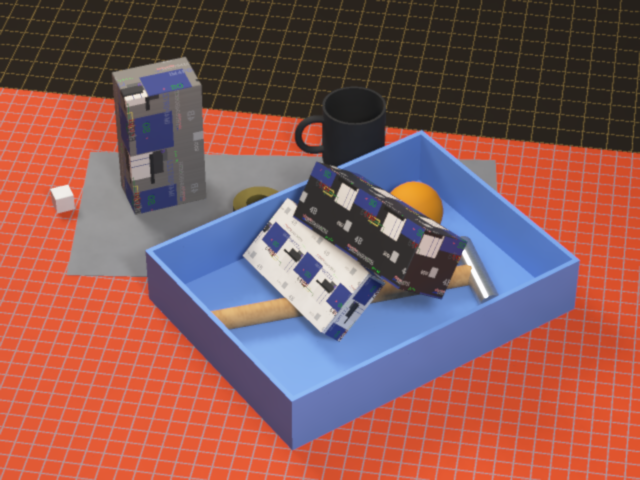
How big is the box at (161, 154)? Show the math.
Physical size ≈ 18.5 cm
Edges: (155, 63), (166, 207)
Size in pixels = sqrt((166 - 155)^2 + (207 - 63)^2) = 144 px
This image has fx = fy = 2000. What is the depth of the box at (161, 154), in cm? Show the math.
Distance = focal length * physical size / size in pixels = 2000 * 18.5 / 144 = 256.9 cm
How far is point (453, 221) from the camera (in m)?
2.46
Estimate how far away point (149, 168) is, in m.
2.44
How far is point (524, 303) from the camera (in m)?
2.28
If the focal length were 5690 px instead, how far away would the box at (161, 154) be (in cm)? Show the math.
Distance = focal length * physical size / size in pixels = 5690 * 18.5 / 144 = 731.0 cm
